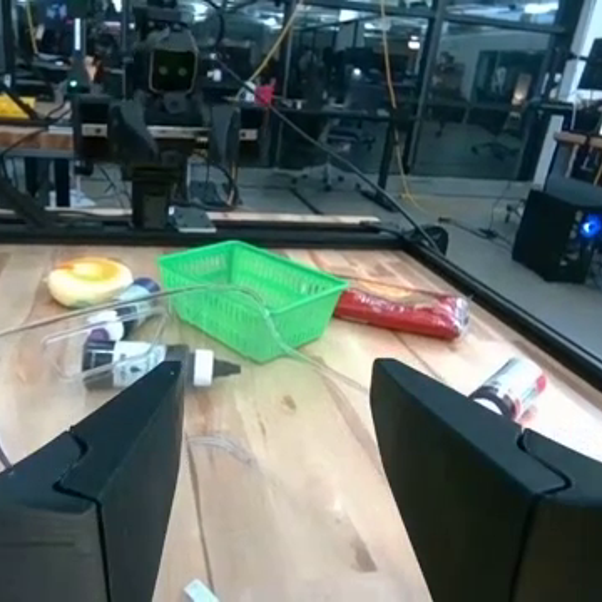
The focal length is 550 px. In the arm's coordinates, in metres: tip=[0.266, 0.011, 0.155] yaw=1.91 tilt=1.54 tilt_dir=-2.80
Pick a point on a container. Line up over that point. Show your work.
Container: pixel (91, 362)
Going straight down, the gripper lands: below the image
Offset right in the image ≈ -0.115 m
Offset up in the image ≈ 0.261 m
Image right, in the arm's axes = (cos(yaw), sin(yaw)) = (cos(1.91), sin(1.91)) = (-0.333, 0.943)
Image up, in the arm's axes = (-sin(yaw), cos(yaw)) = (-0.943, -0.333)
Move = offset right × image right + offset up × image up = -0.115 × (-0.333, 0.943) + 0.261 × (-0.943, -0.333) = (-0.208, -0.195) m
Target = tip + move = (0.266, 0.011) + (-0.208, -0.195) = (0.058, -0.184) m
Length of the move = √((-0.208)² + (-0.195)²) = 0.285 m
Lined up before moving (within 0.02 m)? 0.285 ≥ 0.02, so no
